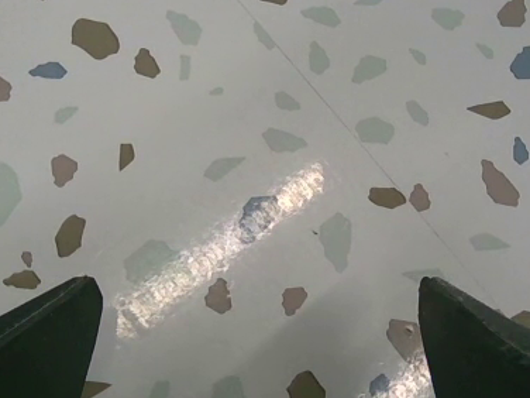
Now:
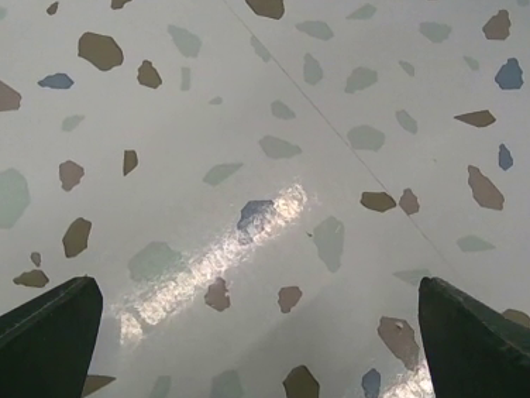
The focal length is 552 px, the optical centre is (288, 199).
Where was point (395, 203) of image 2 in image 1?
[405, 200]
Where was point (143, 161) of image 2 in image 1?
[139, 155]
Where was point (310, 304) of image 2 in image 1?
[316, 306]
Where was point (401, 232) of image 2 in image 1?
[411, 230]
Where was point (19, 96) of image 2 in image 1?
[9, 86]
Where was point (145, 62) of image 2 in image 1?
[143, 50]
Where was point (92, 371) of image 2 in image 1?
[89, 376]
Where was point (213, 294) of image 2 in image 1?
[214, 295]
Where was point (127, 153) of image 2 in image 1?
[123, 146]
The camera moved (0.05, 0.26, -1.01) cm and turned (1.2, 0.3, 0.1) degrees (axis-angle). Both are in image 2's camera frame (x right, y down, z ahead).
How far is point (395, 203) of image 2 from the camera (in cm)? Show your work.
Match in image 1: (405, 200)
Lens distortion: small
Corrected for the turn = (405, 200) rotated by (-1.2, -0.3, -0.1) degrees = (402, 211)
Shift in y = 211 - 203 = 8 px, too small to triangulate
Depth: about 21.0 cm
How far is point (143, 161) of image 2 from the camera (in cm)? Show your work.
Match in image 1: (139, 155)
Lens distortion: small
Corrected for the turn = (139, 155) rotated by (-1.2, -0.3, -0.1) degrees = (136, 167)
Shift in x = 136 - 143 = -7 px, too small to triangulate
Depth: about 19.7 cm
